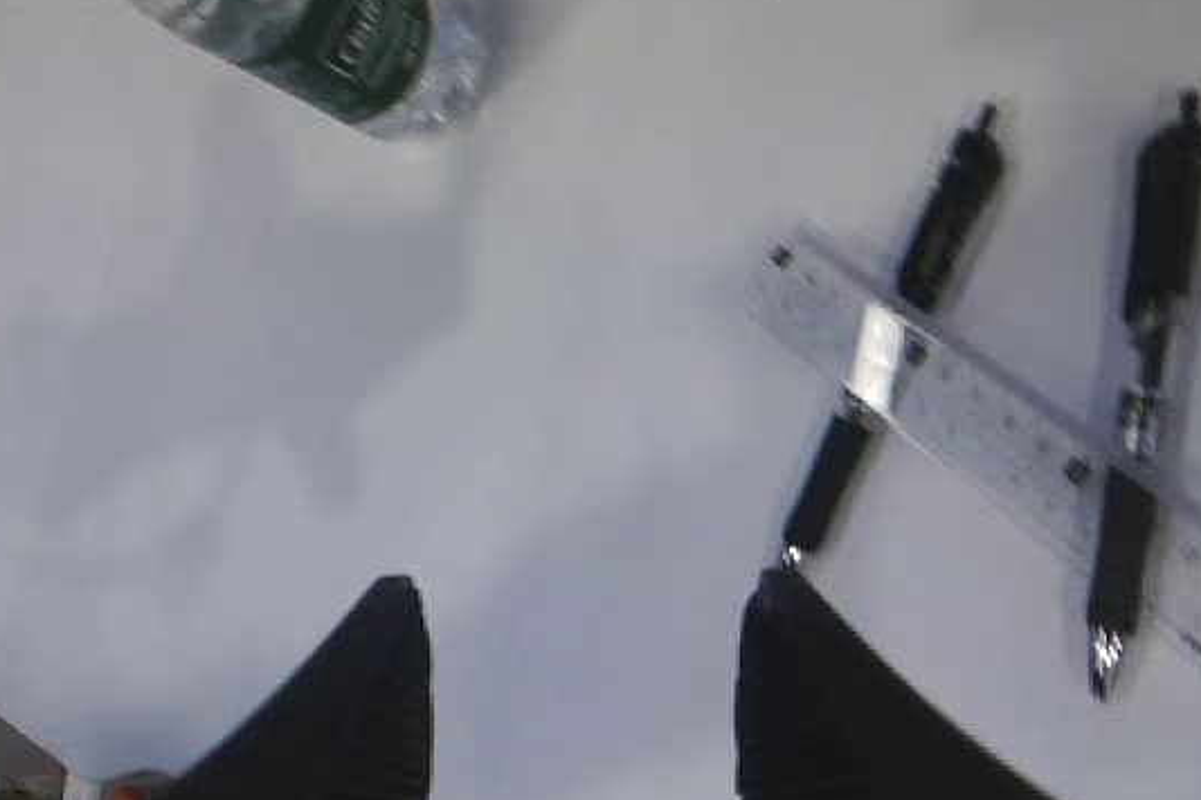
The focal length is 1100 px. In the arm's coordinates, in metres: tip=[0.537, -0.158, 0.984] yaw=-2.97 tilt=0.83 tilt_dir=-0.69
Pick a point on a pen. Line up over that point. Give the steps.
Pen: at (1175, 156)
Spot straight below the gripper: (1014, 578)
Error right in the image ≈ 0.046 m
Error up in the image ≈ 0.102 m
Image right, in the arm's axes = (cos(yaw), sin(yaw)) = (cos(-2.97), sin(-2.97)) = (-0.985, -0.171)
Image up, in the arm's axes = (-sin(yaw), cos(yaw)) = (0.171, -0.985)
Move = error right · image right + error up · image up = 0.046 · (-0.985, -0.171) + 0.102 · (0.171, -0.985) = (-0.028, -0.108) m
Target = tip + move = (0.537, -0.158) + (-0.028, -0.108) = (0.509, -0.266) m
Length of the move = √((-0.028)² + (-0.108)²) = 0.112 m
Lined up to begin with (within 0.02 m)? 0.112 ≥ 0.02, so no
